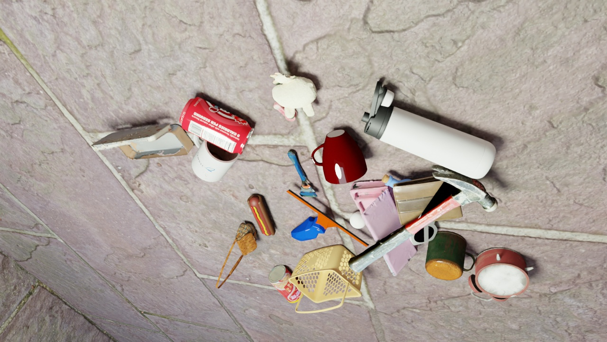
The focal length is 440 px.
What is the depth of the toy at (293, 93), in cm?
79.2
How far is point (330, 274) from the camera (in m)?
1.119
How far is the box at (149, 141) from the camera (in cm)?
104.0
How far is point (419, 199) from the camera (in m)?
0.839
